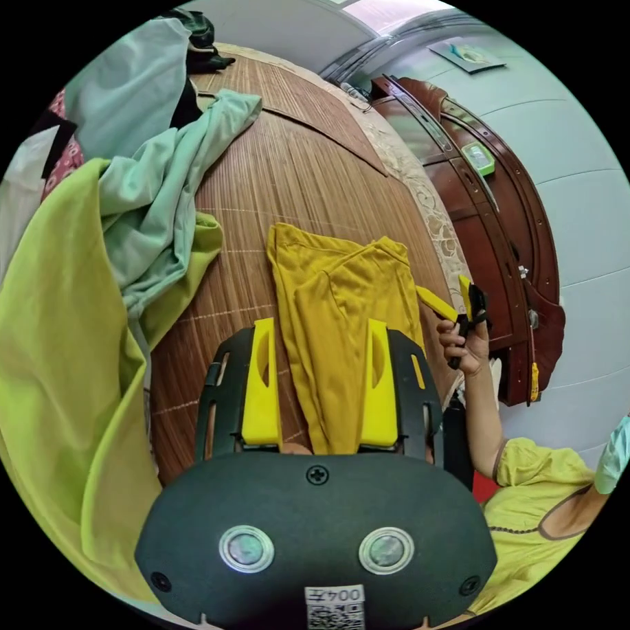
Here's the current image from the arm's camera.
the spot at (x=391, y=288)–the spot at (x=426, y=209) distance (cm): 71.0
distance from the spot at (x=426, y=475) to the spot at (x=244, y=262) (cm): 23.6
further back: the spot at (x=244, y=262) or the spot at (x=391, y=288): spot at (x=391, y=288)
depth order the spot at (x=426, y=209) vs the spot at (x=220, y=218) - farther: spot at (x=426, y=209)
